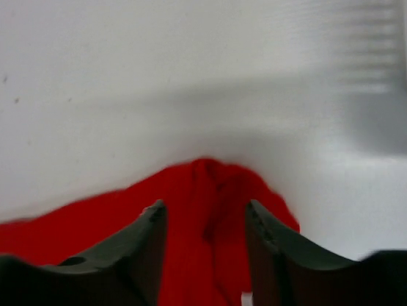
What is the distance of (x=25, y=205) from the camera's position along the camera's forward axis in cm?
32.9

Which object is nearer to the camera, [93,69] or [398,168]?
[398,168]

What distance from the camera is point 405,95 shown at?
0.686 feet

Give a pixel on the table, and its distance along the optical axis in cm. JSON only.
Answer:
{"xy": [116, 56], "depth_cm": 27.5}

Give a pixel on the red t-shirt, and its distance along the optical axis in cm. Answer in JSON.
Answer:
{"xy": [204, 195], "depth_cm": 25.7}

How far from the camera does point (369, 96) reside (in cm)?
21.6

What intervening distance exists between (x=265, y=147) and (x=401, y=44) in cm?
12.2

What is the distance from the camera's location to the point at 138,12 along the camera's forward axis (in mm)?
264

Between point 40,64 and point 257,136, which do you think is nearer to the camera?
point 257,136

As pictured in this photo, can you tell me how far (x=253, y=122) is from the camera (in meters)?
0.24

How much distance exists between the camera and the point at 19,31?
1.000ft

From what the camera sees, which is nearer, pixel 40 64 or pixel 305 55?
pixel 305 55

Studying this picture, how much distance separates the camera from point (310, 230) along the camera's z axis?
0.24 metres

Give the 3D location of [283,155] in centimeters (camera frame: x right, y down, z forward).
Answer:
(6.7, 0.2, 23.9)

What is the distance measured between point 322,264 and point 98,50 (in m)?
0.28

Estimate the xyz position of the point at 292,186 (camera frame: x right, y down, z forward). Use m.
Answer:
(0.074, 0.029, 0.240)

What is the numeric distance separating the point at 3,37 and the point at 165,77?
194 mm

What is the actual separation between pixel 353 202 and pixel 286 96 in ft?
0.33

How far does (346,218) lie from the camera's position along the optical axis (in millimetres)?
229
